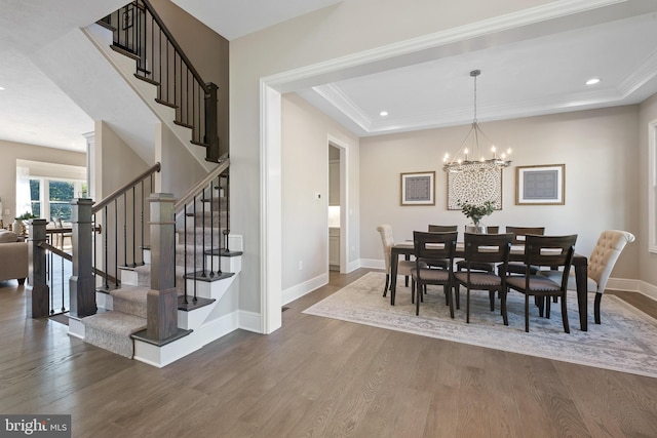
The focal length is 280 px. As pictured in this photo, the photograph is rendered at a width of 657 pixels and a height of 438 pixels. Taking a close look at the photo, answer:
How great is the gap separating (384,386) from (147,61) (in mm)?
5046

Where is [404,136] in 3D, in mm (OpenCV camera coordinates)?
(1572, -1688, 5820)

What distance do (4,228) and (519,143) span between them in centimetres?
1186

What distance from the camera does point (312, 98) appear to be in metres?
4.14

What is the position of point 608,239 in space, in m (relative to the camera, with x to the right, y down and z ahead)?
(3.04, 0.22, 3.07)

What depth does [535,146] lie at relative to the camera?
4832 millimetres

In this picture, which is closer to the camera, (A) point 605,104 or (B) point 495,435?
(B) point 495,435

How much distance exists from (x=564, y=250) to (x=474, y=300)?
1.37 metres

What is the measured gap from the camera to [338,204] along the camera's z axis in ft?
19.4

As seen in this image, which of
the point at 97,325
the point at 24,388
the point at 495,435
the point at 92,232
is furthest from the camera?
the point at 92,232

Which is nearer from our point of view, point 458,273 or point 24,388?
point 24,388

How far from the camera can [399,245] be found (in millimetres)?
3818

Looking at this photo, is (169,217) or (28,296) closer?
(169,217)

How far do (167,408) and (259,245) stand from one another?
1.40 meters

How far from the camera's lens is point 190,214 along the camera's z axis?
3.67m

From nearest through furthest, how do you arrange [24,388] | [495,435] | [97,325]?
[495,435] → [24,388] → [97,325]

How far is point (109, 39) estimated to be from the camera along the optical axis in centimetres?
311

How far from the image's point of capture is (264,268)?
2721 mm

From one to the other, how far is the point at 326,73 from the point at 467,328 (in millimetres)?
2789

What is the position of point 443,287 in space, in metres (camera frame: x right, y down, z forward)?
(1.68, 1.00, 4.12)

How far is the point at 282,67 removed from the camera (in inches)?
103

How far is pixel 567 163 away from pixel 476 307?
122 inches

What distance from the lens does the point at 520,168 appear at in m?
4.91
